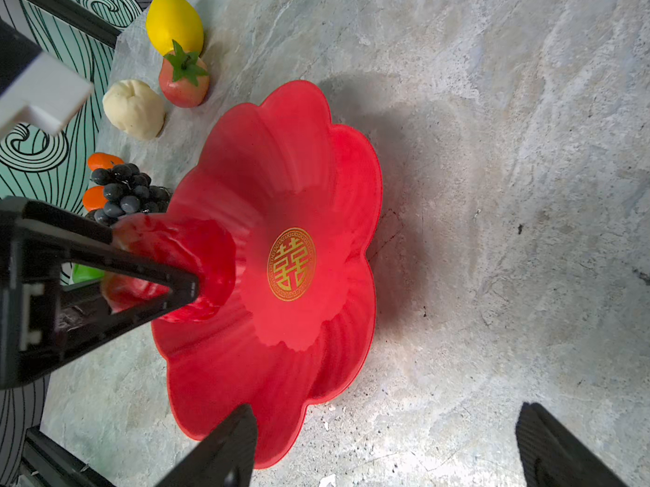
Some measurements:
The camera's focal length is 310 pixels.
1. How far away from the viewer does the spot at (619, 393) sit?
5.0 in
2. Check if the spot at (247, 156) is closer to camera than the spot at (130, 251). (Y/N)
N
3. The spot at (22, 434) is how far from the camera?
24.4 in
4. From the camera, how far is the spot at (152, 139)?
20.8 in
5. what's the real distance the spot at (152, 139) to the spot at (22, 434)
20.0 in
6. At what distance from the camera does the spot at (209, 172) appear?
12.3 in
